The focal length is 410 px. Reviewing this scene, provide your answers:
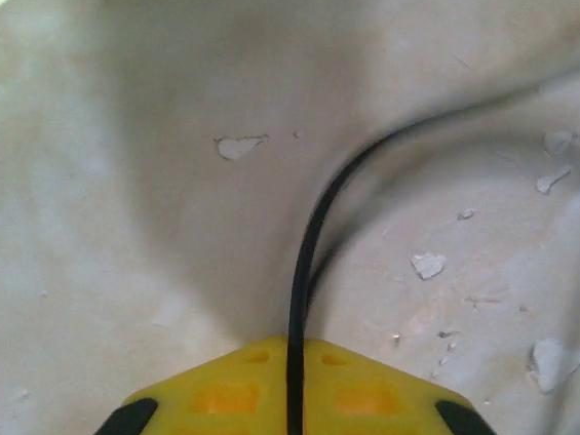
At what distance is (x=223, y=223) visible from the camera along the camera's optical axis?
0.09 m

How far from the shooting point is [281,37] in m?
0.10

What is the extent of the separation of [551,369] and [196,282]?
92mm

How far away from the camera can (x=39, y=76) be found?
89 mm

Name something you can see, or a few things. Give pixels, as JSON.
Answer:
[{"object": "loose black cable", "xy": [302, 260]}]

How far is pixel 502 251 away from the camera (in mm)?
101

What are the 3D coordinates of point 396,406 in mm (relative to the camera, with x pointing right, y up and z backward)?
(18, -31, -67)

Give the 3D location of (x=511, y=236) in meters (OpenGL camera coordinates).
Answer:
(0.056, -0.005, -0.101)

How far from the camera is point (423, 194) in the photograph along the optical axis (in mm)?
98

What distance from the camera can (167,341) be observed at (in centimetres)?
9.2

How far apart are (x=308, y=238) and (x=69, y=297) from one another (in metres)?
0.06

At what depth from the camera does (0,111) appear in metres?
0.09

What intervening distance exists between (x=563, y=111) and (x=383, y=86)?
0.05 metres

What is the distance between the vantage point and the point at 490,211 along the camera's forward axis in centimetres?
10.0
